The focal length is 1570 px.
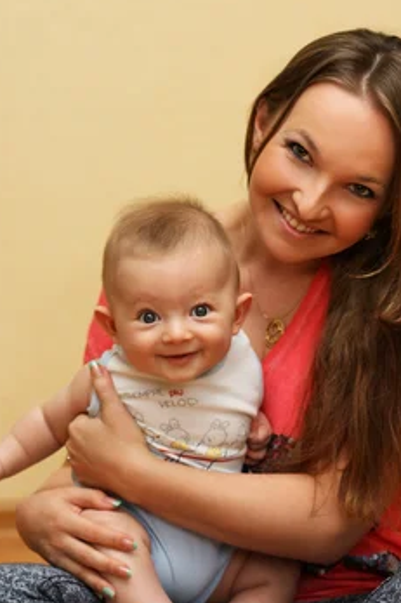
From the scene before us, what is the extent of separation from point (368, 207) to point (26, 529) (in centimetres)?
55

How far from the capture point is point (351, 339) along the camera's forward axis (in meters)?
1.84

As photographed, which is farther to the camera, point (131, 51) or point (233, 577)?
point (131, 51)

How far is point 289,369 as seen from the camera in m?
1.90

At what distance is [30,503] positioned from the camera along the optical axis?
186cm

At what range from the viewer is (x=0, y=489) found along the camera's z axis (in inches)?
128

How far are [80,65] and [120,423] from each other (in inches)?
57.9

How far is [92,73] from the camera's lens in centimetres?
315

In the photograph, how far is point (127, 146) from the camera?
3.17 m

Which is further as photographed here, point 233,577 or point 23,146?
point 23,146

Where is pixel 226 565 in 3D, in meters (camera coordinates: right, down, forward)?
(0.03, 0.31, 1.85)

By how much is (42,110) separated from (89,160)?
0.13 m

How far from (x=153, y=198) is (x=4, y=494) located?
157 centimetres

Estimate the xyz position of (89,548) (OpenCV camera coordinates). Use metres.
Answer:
(-0.13, 0.28, 1.77)

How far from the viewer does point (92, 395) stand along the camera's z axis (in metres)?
1.86

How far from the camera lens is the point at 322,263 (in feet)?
6.42

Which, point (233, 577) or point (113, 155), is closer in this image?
point (233, 577)

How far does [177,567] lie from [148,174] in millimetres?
1488

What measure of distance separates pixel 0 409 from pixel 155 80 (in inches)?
28.8

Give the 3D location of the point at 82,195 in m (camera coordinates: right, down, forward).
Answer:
(-0.24, -0.21, 3.17)

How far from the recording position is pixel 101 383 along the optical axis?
5.98 feet
